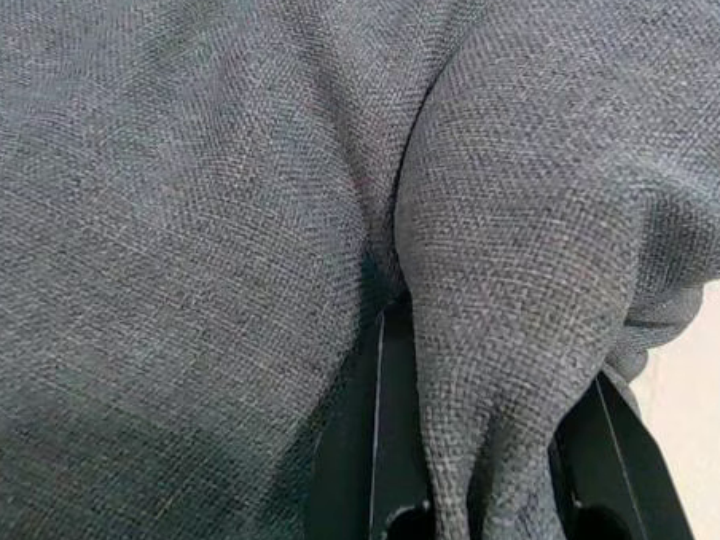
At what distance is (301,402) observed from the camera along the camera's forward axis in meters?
0.089

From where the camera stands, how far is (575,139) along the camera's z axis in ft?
0.241

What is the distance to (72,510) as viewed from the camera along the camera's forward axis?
0.083m

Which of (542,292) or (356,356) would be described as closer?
(542,292)

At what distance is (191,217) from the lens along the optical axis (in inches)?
3.76

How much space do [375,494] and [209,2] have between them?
0.096 meters

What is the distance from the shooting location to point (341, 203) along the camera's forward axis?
3.94 inches

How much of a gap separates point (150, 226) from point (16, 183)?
0.021 metres

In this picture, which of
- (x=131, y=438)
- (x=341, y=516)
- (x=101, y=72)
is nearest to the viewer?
(x=341, y=516)

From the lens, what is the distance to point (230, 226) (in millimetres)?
96

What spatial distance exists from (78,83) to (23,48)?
0.015 m

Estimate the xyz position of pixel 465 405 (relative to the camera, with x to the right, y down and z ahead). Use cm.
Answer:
(1.1, 1.4, 6.7)

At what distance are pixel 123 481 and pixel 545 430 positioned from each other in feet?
0.171

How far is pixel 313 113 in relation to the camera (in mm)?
104

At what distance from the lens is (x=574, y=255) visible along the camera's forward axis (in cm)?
6.7

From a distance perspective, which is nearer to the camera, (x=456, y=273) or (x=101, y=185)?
(x=456, y=273)

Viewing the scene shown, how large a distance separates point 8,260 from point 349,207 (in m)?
0.047

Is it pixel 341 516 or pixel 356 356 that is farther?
pixel 356 356

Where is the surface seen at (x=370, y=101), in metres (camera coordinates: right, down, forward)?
(0.002, -0.027, 0.101)

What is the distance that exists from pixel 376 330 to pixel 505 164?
0.027 meters

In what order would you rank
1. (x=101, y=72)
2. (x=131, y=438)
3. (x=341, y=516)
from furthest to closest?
(x=101, y=72)
(x=131, y=438)
(x=341, y=516)

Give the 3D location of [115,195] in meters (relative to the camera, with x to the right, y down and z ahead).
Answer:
(-0.035, -0.011, 0.096)

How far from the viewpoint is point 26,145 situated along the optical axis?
0.101 m
